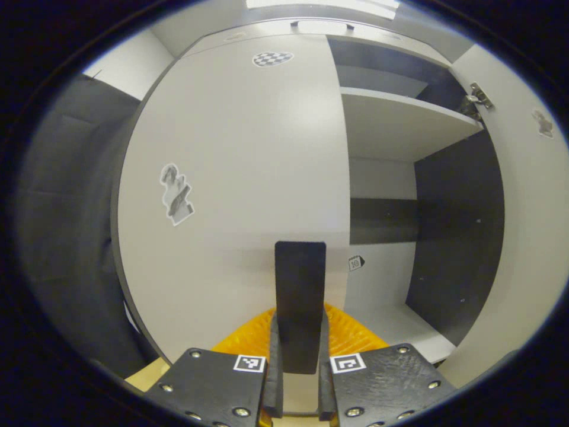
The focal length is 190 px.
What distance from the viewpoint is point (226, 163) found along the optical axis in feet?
0.49

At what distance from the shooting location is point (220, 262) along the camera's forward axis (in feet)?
0.49

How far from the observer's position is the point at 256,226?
14.6 cm

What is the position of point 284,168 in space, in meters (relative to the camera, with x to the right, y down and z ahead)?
(-0.001, -0.041, 0.145)

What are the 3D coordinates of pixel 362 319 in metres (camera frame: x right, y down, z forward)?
(0.186, 0.297, 0.368)

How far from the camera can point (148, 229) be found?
15.8cm

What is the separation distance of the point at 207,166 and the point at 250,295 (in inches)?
5.14

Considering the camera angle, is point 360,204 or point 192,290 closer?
point 192,290

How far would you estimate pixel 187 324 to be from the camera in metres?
0.15

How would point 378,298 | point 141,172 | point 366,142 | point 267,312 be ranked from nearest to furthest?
1. point 267,312
2. point 141,172
3. point 366,142
4. point 378,298

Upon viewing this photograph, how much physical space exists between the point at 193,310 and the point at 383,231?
429 millimetres

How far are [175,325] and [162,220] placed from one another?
136mm

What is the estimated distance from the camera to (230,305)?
5.77 inches

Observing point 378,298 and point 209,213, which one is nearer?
point 209,213

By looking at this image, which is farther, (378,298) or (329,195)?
(378,298)

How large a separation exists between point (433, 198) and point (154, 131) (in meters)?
0.51

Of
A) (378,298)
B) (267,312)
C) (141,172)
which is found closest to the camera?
(267,312)

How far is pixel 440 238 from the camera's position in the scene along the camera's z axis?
298 mm

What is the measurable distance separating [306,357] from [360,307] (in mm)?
405

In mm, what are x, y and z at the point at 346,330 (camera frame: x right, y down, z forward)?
(35, 79, 87)

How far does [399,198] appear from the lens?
1.340 ft

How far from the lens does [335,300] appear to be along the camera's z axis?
13.7cm

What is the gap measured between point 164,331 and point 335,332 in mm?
215
